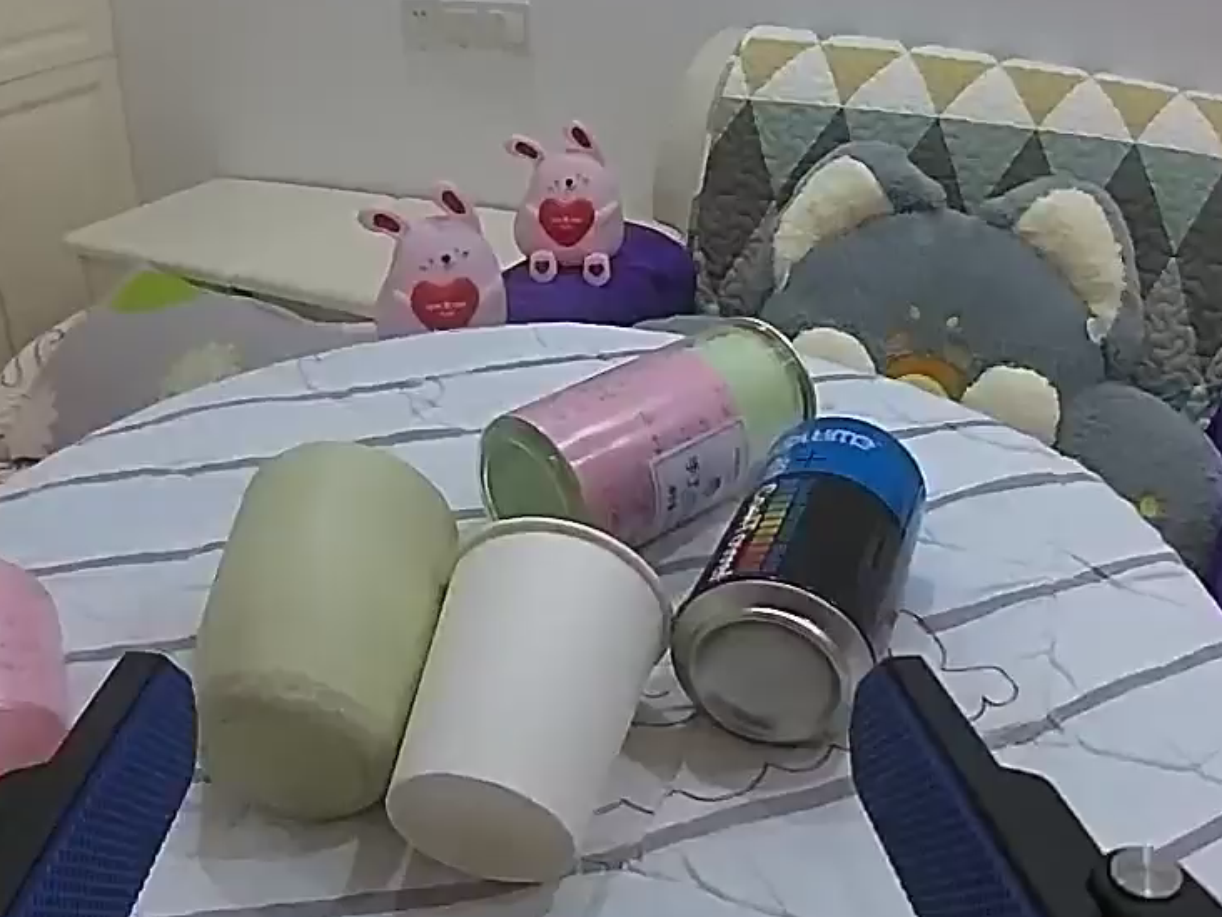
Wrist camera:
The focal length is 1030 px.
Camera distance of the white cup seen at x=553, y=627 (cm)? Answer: Close to 27.5 cm.
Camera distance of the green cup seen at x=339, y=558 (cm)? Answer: Close to 29.9 cm.
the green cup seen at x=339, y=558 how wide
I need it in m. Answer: Approximately 0.066 m.
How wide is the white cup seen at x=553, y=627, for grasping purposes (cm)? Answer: About 5.7 cm across.
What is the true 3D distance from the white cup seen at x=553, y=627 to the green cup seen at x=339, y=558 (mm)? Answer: I'd say 68 mm.
